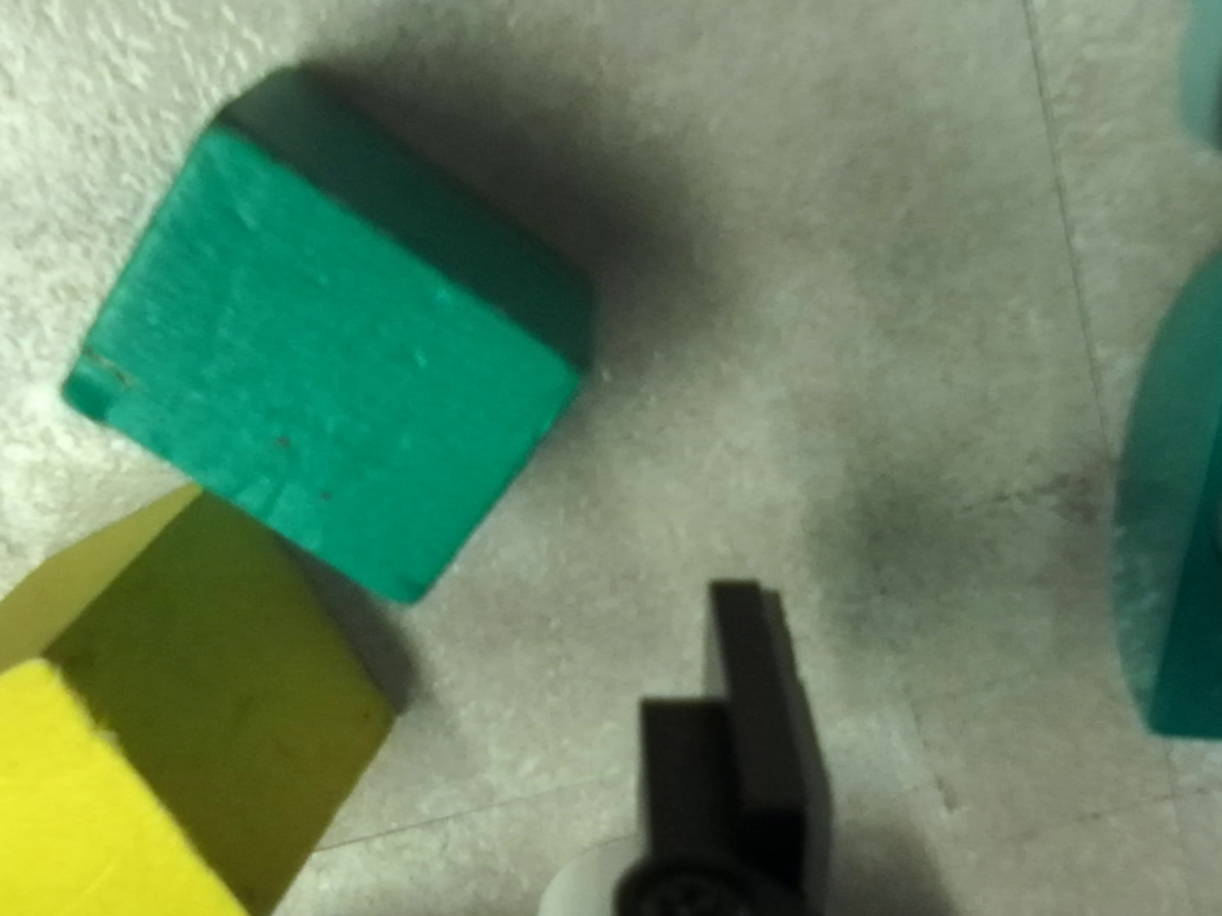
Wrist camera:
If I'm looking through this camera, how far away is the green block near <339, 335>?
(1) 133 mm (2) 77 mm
1

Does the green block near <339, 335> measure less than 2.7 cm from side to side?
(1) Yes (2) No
2

